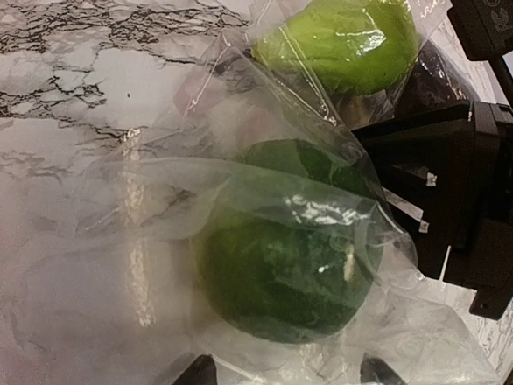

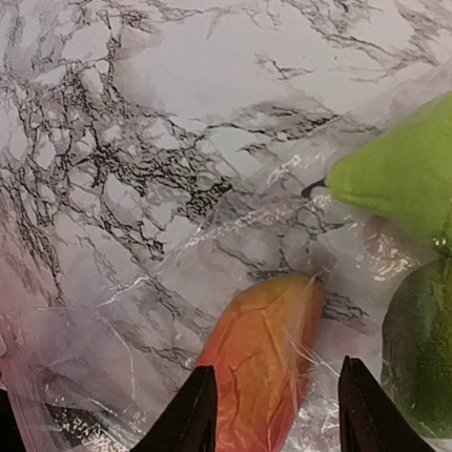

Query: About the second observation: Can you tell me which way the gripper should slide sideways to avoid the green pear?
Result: left
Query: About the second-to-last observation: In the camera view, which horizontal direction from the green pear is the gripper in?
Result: left
